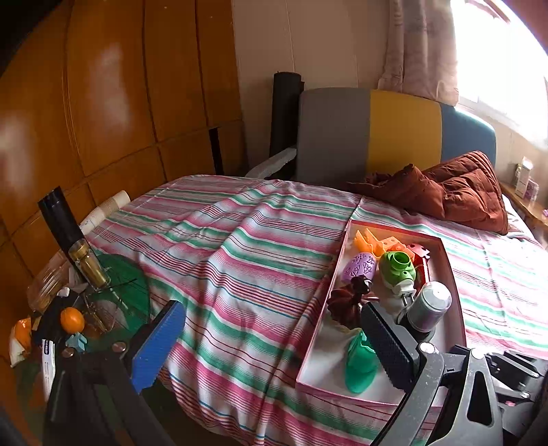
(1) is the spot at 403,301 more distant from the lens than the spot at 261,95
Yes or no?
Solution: No.
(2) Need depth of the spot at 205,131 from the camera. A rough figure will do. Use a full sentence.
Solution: The z-distance from the camera to the spot at 205,131 is 107cm.
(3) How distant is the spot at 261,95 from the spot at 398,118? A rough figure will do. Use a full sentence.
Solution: The vector from the spot at 398,118 to the spot at 261,95 has a length of 92cm.
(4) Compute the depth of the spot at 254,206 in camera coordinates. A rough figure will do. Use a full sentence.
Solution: From where the picture was taken, the spot at 254,206 is about 51cm away.
